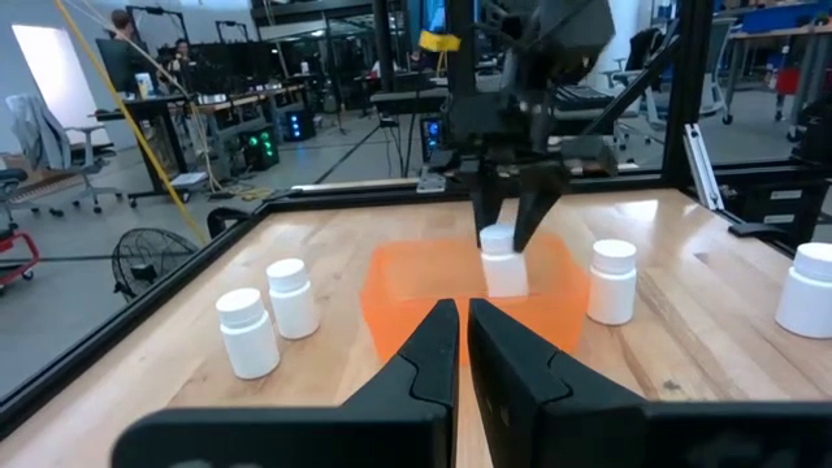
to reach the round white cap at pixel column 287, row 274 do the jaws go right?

no

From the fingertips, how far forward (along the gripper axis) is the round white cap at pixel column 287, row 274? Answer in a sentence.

The approach-axis offset between the TCP and the round white cap at pixel column 287, row 274 is 259mm.

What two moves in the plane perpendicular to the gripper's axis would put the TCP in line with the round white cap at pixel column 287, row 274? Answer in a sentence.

The sideways and vertical offset from the gripper's axis to the round white cap at pixel column 287, row 274 is 133mm to the left and 110mm down.

